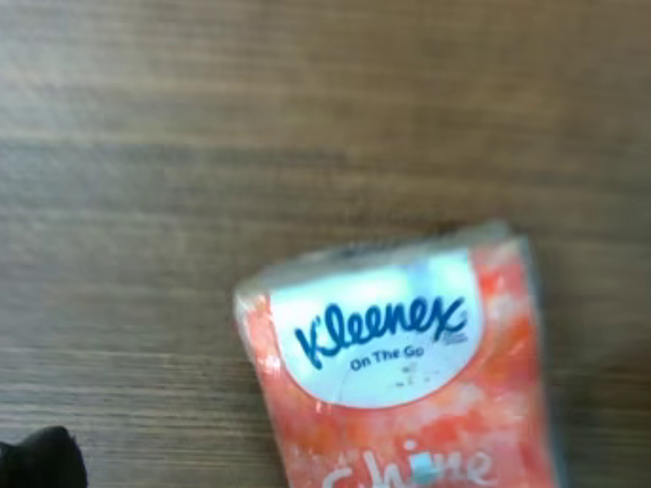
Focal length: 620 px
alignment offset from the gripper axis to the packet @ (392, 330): 0cm left / 1cm up
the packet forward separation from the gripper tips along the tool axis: 2cm
